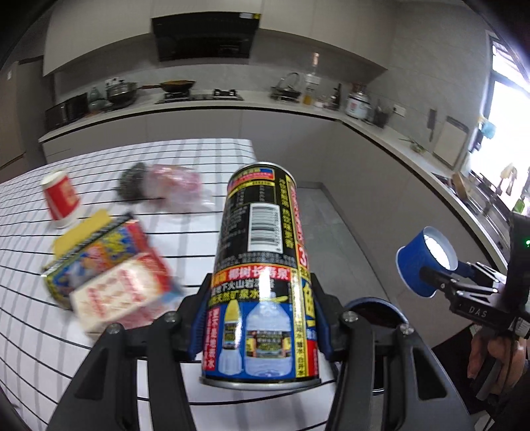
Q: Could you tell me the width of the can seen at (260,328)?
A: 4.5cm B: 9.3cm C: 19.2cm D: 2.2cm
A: A: 4.5cm
